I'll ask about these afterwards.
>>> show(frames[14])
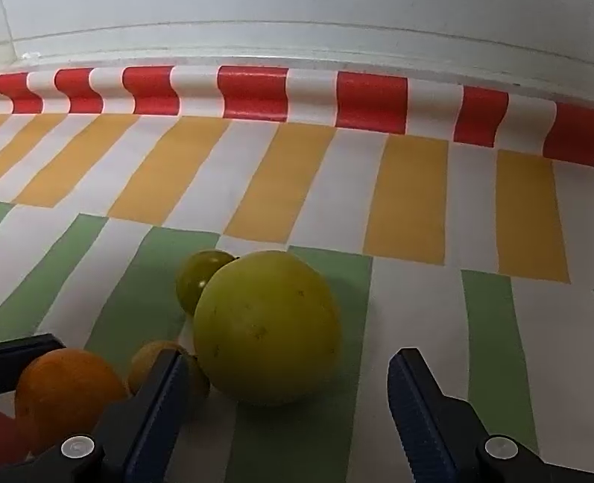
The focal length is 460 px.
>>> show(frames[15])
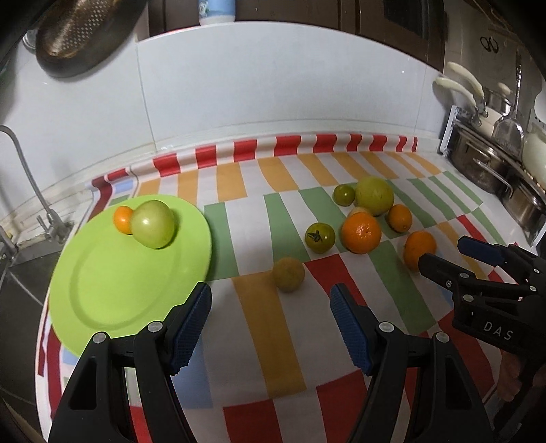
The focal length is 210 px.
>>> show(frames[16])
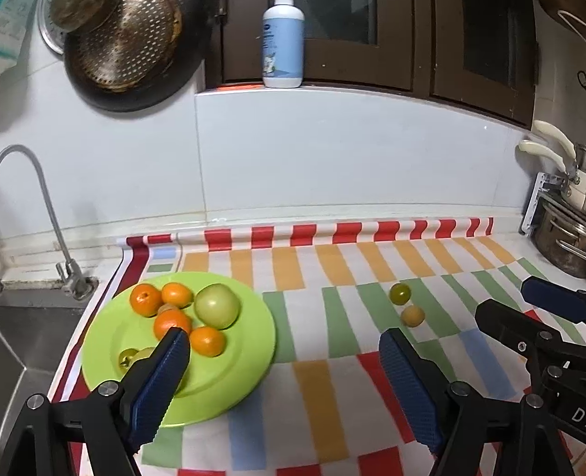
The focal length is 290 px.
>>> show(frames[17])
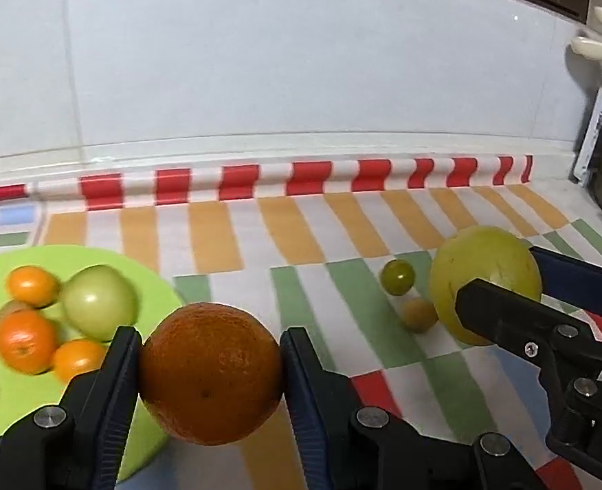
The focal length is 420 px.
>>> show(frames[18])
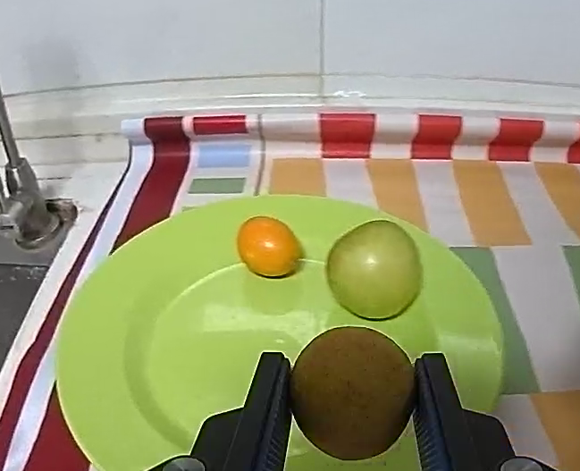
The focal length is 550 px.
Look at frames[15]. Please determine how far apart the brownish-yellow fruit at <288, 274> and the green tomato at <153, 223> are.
It comes to 0.136 meters.
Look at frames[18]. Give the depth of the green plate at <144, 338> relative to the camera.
The camera is 0.275 meters from the green plate at <144, 338>.
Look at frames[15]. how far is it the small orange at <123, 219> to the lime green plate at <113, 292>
Close to 0.088 meters.
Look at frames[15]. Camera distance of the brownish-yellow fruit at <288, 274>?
0.166 meters.
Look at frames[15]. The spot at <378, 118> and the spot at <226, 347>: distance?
I get 0.485 meters.
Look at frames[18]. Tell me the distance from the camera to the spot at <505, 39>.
Approximately 0.379 meters.
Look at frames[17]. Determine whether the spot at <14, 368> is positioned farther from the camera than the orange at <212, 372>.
yes
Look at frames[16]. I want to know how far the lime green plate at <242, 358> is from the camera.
Around 0.258 meters.
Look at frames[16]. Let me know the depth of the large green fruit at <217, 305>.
Depth: 0.283 meters.
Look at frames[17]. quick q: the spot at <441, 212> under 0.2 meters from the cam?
no
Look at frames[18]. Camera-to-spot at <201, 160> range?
Maybe 0.432 meters.
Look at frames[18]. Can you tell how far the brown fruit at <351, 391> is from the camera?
Around 0.106 meters.
